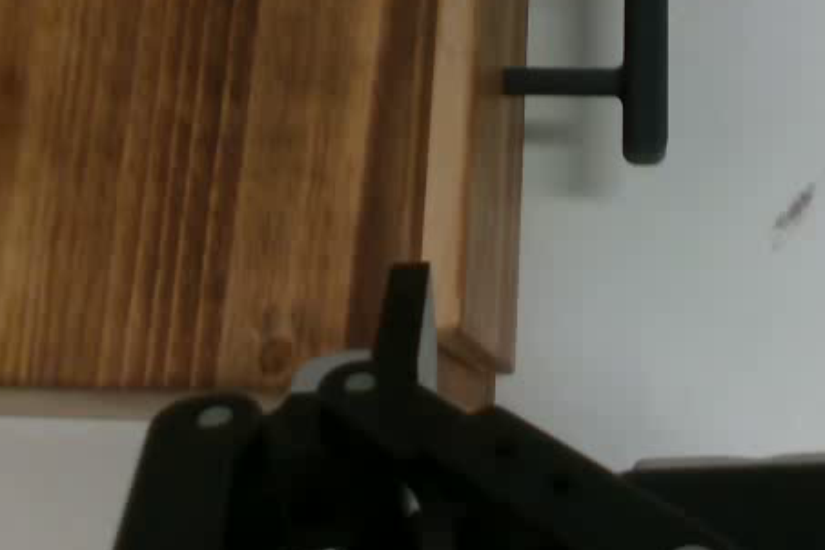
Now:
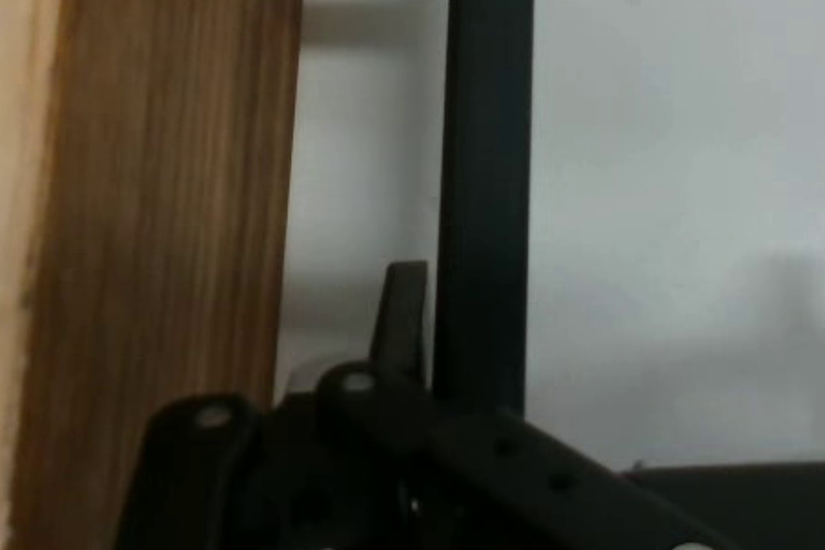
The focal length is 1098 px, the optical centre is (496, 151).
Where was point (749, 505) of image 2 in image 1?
on the gripper
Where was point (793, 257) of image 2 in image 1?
out of view
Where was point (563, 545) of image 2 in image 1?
on the gripper
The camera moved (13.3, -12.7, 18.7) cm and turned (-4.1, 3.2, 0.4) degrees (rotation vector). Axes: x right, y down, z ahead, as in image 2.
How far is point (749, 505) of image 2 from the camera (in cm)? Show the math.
In image 1: it moves with the camera, so can't triangulate
Depth by eye ≈ 11.2 cm
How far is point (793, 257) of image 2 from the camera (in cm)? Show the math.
In image 1: out of view, so can't triangulate
Depth by eye ≈ 23.5 cm
